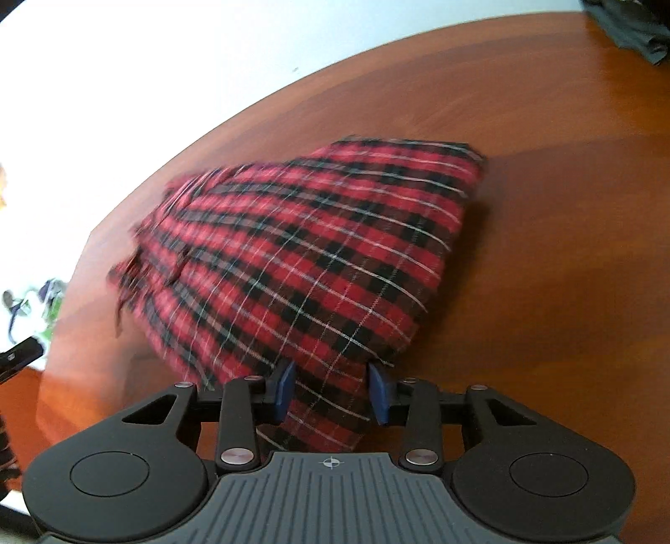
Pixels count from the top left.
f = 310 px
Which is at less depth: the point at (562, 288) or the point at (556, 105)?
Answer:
The point at (562, 288) is closer to the camera.
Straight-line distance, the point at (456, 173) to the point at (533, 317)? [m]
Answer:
Roughly 0.097 m in a straight line.
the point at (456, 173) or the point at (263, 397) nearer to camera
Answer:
the point at (263, 397)
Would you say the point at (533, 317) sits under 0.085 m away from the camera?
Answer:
No
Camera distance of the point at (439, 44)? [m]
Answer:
0.341 m.
